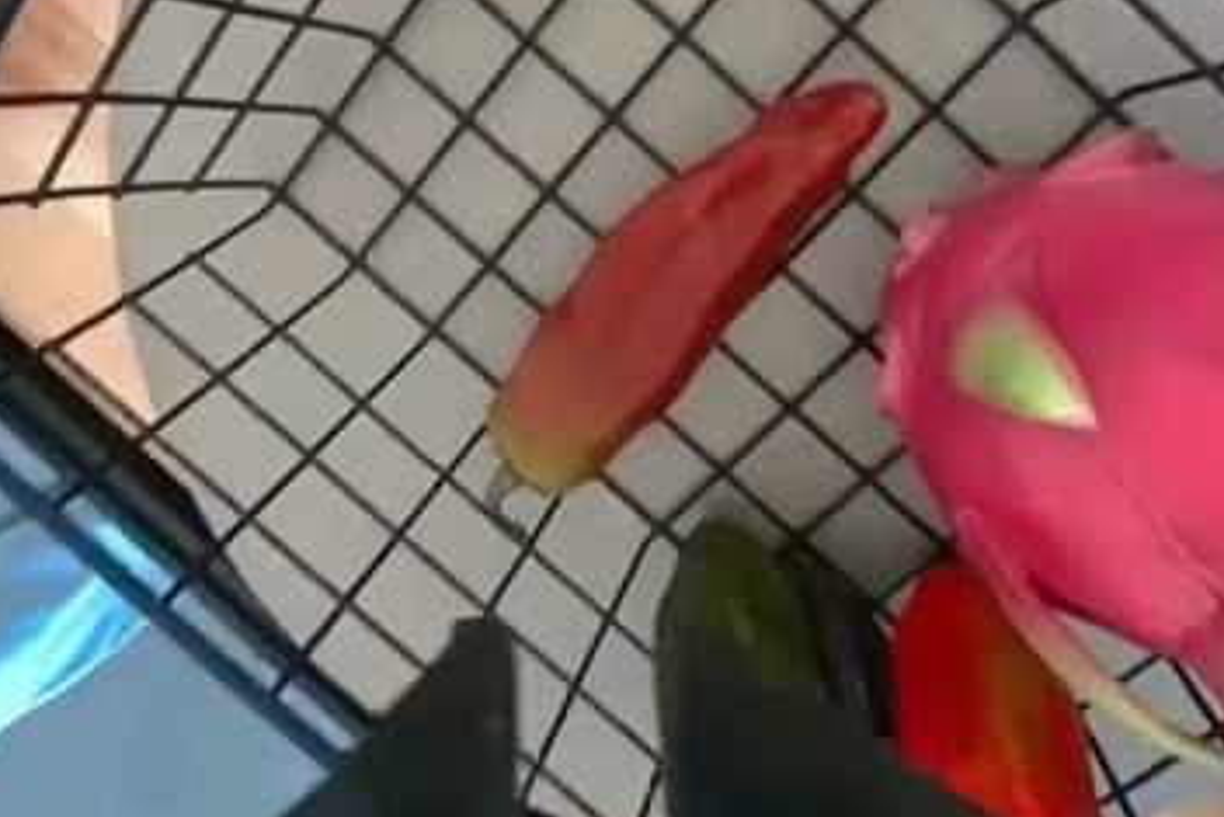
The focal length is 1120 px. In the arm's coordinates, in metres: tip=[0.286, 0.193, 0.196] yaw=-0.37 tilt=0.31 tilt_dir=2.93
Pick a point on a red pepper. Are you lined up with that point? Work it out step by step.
Red pepper: at (679, 265)
Spot straight below the gripper: (752, 265)
Error right in the picture ≈ -0.017 m
Error up in the picture ≈ -0.001 m
Picture right, in the arm's axes = (cos(yaw), sin(yaw)) = (cos(-0.37), sin(-0.37)) = (0.932, -0.362)
Picture up, in the arm's axes = (-sin(yaw), cos(yaw)) = (0.362, 0.932)
Move = error right × picture right + error up × picture up = -0.017 × (0.932, -0.362) + (-0.001) × (0.362, 0.932) = (-0.016, 0.005) m
Goal = tip + move = (0.286, 0.193) + (-0.016, 0.005) = (0.270, 0.198) m
Length of the move = √((-0.016)² + 0.005²) = 0.017 m
Lined up (within 0.02 m)? 0.017 < 0.02, so yes
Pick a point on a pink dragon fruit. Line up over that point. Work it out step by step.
Pink dragon fruit: at (1190, 408)
Spot straight below the gripper: (752, 265)
Error right in the picture ≈ 0.076 m
Error up in the picture ≈ 0.000 m
Picture right, in the arm's axes = (cos(yaw), sin(yaw)) = (cos(-0.37), sin(-0.37)) = (0.932, -0.362)
Picture up, in the arm's axes = (-sin(yaw), cos(yaw)) = (0.362, 0.932)
Move = error right × picture right + error up × picture up = 0.076 × (0.932, -0.362) + 0.000 × (0.362, 0.932) = (0.071, -0.028) m
Goal = tip + move = (0.286, 0.193) + (0.071, -0.028) = (0.357, 0.165) m
Length of the move = √(0.071² + (-0.028)²) = 0.076 m
Already lined up (within 0.02 m)? 0.076 ≥ 0.02, so no
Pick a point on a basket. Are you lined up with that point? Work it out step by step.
Basket: at (457, 33)
Spot straight below the gripper: (752, 265)
Error right in the picture ≈ -0.081 m
Error up in the picture ≈ 0.049 m
Picture right, in the arm's axes = (cos(yaw), sin(yaw)) = (cos(-0.37), sin(-0.37)) = (0.932, -0.362)
Picture up, in the arm's axes = (-sin(yaw), cos(yaw)) = (0.362, 0.932)
Move = error right × picture right + error up × picture up = -0.081 × (0.932, -0.362) + 0.049 × (0.362, 0.932) = (-0.058, 0.075) m
Goal = tip + move = (0.286, 0.193) + (-0.058, 0.075) = (0.228, 0.268) m
Length of the move = √((-0.058)² + 0.075²) = 0.095 m
Lined up (within 0.02 m)? 0.095 ≥ 0.02, so no
